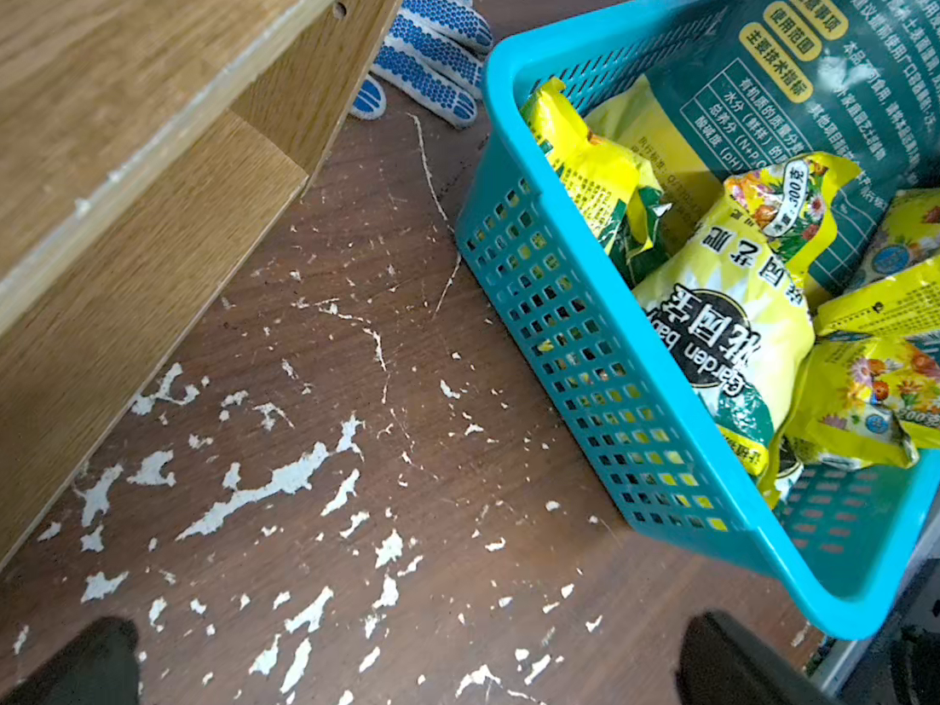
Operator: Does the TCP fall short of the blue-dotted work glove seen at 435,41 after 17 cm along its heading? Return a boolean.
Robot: True
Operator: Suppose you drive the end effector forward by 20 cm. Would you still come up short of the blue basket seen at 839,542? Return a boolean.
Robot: False
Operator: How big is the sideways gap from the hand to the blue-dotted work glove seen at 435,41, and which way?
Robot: Right 2.4 cm
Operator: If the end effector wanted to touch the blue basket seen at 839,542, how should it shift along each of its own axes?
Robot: Right 19.4 cm, then down 10.8 cm, then forward 12.1 cm
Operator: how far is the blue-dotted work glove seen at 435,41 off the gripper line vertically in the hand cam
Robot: Up 7.1 cm
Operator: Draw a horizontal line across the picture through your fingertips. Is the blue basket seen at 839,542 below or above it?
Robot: Above
